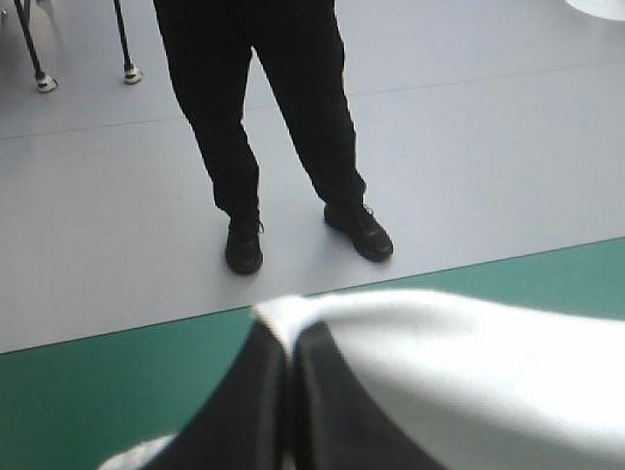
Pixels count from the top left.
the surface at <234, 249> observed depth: 170 cm.
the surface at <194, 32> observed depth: 115 cm.
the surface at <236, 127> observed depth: 139 cm.
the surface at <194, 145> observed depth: 220 cm.
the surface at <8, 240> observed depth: 186 cm.
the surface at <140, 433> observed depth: 57 cm.
